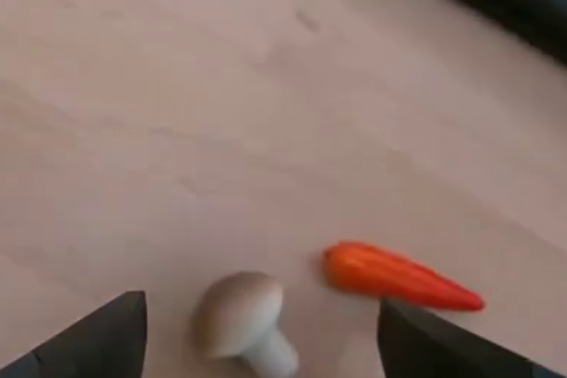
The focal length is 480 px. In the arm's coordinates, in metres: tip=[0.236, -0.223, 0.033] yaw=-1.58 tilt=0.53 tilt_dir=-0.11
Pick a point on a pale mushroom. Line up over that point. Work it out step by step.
Pale mushroom: pixel (244, 322)
Going straight down, the gripper lands at: (250, 313)
Offset right in the image ~ -0.002 m
Offset up in the image ~ -0.002 m
Image right, in the arm's axes = (cos(yaw), sin(yaw)) = (cos(-1.58), sin(-1.58)) = (-0.009, -1.000)
Image up, in the arm's axes = (-sin(yaw), cos(yaw)) = (1.000, -0.009)
Move = offset right * image right + offset up * image up = -0.002 * (-0.009, -1.000) + (-0.002) * (1.000, -0.009) = (-0.002, 0.002) m
Goal = tip + move = (0.236, -0.223) + (-0.002, 0.002) = (0.234, -0.221) m
Length of the move = sqrt((-0.002)**2 + 0.002**2) = 0.003 m
Lined up already (within 0.02 m)? 0.003 < 0.02, so yes
